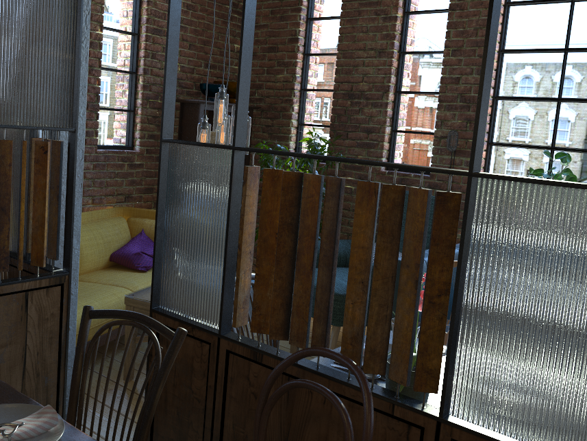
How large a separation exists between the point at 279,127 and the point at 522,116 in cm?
202

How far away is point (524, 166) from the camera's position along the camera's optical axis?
4549 mm

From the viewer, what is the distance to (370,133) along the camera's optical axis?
16.2ft

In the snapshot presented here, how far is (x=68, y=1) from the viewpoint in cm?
227

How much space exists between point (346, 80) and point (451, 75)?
88cm

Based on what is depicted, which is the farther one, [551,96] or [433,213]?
[551,96]

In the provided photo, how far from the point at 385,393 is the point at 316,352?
8.0 inches

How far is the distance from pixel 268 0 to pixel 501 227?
4.54 metres

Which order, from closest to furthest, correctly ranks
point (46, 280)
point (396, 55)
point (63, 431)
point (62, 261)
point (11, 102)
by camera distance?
point (63, 431) < point (11, 102) < point (46, 280) < point (62, 261) < point (396, 55)

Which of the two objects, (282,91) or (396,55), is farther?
(282,91)

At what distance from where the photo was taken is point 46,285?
2.38 m

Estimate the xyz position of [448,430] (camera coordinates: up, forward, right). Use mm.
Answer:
(-502, 1500, 370)

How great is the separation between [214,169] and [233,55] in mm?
3950

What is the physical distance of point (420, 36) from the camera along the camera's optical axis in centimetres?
478

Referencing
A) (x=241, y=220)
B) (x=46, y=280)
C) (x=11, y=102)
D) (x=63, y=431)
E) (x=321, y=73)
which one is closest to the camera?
(x=63, y=431)

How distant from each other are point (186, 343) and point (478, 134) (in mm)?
1164

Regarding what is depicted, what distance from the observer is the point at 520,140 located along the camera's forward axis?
4.55 metres

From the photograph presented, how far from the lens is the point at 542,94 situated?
4.44 m

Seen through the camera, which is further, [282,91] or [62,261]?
[282,91]

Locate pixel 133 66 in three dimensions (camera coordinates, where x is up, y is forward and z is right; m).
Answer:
(1.26, 4.83, -1.31)

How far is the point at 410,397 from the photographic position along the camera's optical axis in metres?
1.60

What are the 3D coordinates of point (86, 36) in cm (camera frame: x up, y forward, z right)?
(83, 263, -93)

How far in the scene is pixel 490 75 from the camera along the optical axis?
1411mm
